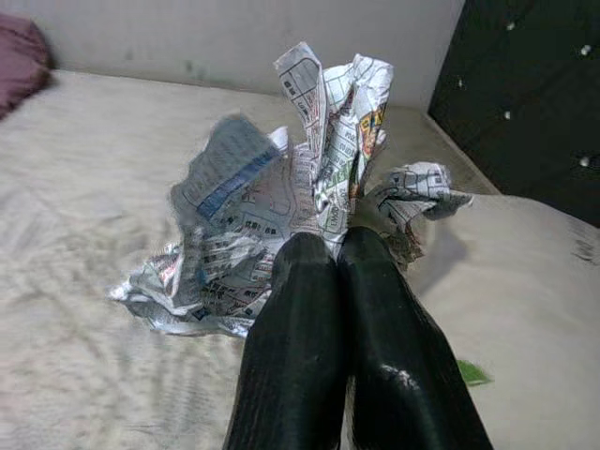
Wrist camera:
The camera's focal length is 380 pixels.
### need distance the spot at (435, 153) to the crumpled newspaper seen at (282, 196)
102 cm

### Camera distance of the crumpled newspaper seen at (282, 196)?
11 cm

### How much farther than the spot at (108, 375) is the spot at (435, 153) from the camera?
60 cm

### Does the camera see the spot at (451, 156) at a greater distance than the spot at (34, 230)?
yes

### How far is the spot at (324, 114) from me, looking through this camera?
10 cm

